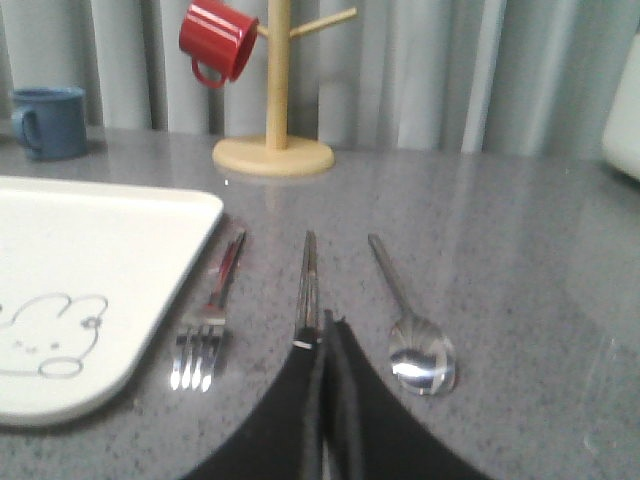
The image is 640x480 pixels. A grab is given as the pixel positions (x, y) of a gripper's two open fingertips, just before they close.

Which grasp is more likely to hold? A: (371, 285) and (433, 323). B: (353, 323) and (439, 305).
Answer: B

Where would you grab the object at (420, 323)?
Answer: [[376, 315], [426, 310]]

